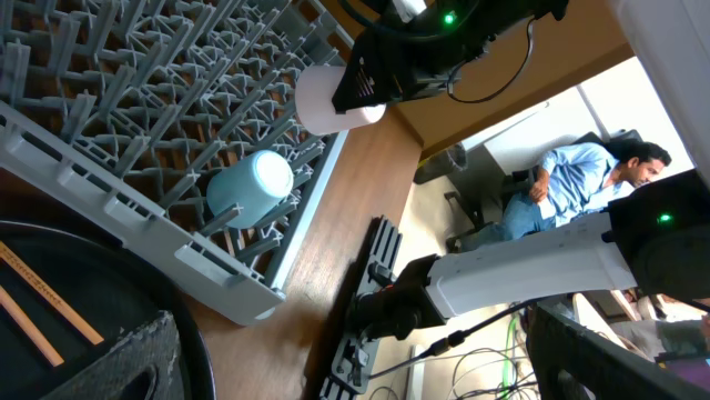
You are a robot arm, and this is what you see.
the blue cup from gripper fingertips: 308mm.
